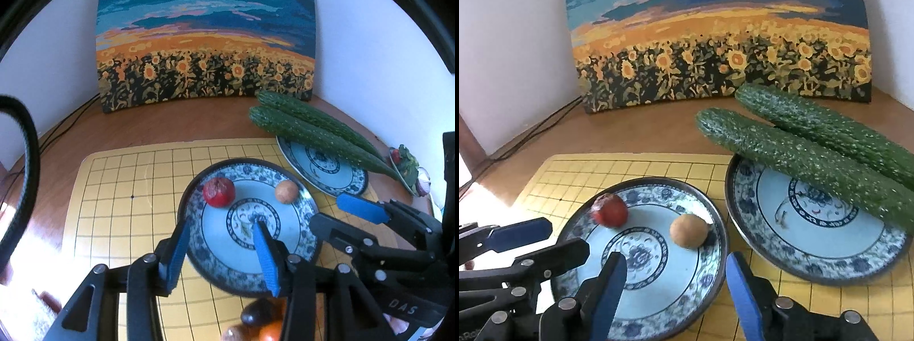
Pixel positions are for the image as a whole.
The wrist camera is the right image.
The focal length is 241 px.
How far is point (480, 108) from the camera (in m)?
0.37
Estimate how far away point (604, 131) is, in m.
0.35
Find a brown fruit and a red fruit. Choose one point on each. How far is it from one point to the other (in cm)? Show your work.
Brown fruit: pixel (689, 231), depth ≈ 16.4 cm
Red fruit: pixel (609, 211), depth ≈ 18.9 cm
Offset in the image plane ≈ 6.4 cm
Depth offset = 18.9 - 16.4 = 2.5 cm
Total distance = √(offset in the image plane² + depth offset²) = √(6.4² + 2.5²) = 6.9 cm
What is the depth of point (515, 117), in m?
0.43
